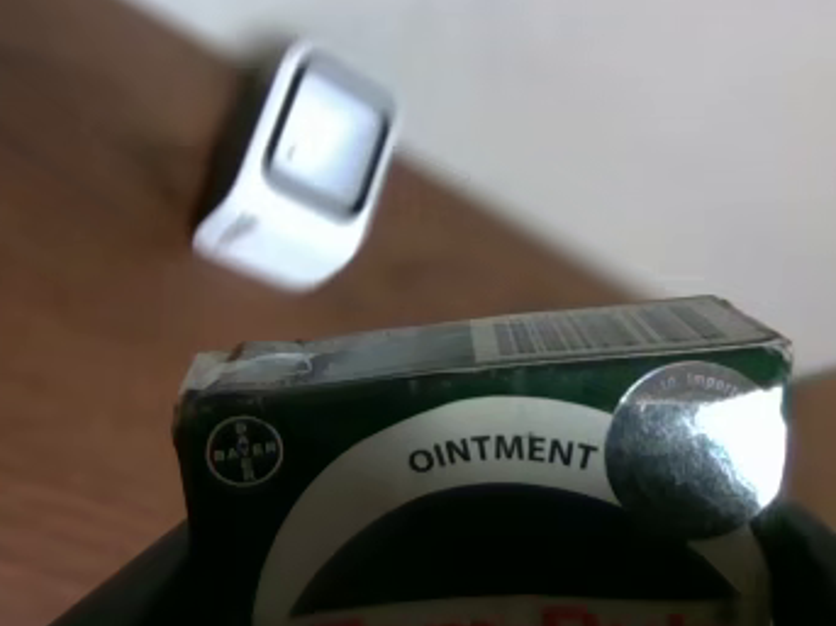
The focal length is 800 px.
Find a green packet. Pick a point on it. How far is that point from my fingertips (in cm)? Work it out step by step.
Where the fingertips would meet: at (469, 554), depth ≈ 9.5 cm
Green packet: at (478, 488), depth ≈ 7.4 cm
Ahead = object depth - fingertip depth = 7.4 - 9.5 = -2.1 cm
Right of the fingertips ≈ 0.1 cm
Down from the fingertips ≈ -1.4 cm
Distance = √(ahead² + right² + down²) = √((-2.1)² + 0.1² + (-1.4)²) = 2.5 cm
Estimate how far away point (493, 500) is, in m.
0.07
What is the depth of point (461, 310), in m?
0.61
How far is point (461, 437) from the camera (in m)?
0.07
